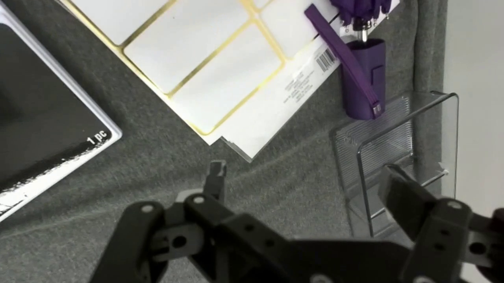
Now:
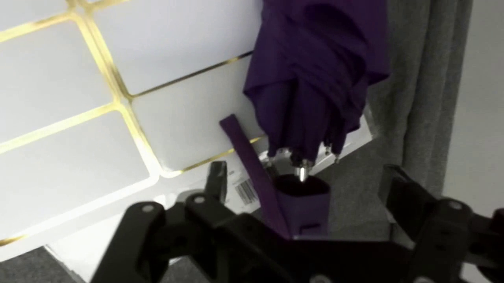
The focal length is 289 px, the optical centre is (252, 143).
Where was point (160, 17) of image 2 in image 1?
out of view
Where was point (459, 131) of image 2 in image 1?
out of view
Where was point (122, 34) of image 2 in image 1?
out of view
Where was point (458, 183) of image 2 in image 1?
[456, 28]
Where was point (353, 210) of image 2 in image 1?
[386, 66]
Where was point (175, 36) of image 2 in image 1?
out of view
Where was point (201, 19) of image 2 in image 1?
out of view
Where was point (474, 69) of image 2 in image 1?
out of view
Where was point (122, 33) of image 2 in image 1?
out of view
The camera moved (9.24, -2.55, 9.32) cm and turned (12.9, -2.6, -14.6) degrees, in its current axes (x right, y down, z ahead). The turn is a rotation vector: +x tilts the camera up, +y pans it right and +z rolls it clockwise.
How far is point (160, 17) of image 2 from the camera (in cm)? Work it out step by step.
Same point in image 1: out of view, so can't triangulate
Depth by eye ≈ 15.9 cm
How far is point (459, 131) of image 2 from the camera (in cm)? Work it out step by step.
Same point in image 1: out of view, so can't triangulate
Depth by eye ≈ 22.8 cm
